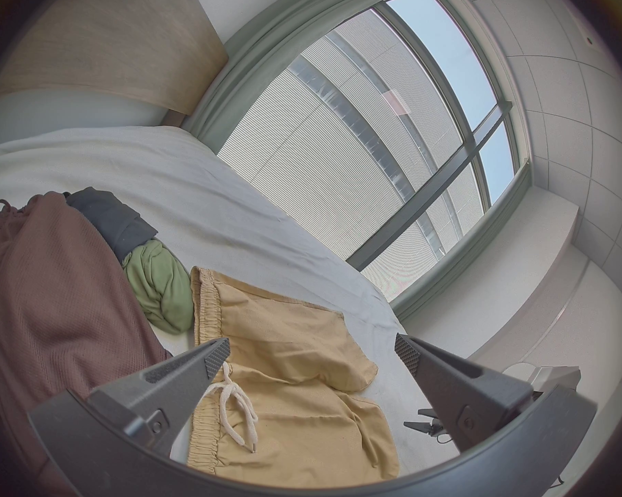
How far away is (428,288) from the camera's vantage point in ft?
5.40

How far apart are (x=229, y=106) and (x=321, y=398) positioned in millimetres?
1209

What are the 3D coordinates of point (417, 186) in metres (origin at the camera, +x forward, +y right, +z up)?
(1.355, 0.924, 0.539)

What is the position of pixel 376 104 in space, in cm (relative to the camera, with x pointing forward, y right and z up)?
(97.5, 45.9, 99.5)

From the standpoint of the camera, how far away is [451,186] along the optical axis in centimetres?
129.6

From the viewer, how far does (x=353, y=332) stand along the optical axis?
55.2 cm

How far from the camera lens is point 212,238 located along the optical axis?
37.3 centimetres

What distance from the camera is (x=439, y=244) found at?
5.153ft

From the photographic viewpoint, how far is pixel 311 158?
3.597 feet

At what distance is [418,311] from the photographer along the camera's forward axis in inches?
70.95

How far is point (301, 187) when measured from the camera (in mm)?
1181

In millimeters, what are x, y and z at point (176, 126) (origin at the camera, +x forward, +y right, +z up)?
(692, -729, 669)

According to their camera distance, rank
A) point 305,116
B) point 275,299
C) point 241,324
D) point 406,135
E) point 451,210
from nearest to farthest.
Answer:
point 241,324, point 275,299, point 305,116, point 406,135, point 451,210

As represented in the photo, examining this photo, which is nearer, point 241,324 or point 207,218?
point 241,324

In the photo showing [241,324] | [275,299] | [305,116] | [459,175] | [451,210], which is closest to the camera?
[241,324]

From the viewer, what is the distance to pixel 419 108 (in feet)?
3.33

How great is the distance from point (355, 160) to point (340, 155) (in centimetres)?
11.5

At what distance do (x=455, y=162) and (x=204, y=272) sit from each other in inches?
74.81

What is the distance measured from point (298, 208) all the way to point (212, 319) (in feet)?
3.66

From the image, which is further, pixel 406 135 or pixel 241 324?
pixel 406 135

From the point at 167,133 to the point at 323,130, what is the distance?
885mm

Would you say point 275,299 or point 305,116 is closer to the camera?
point 275,299

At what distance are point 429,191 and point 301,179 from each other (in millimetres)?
1077
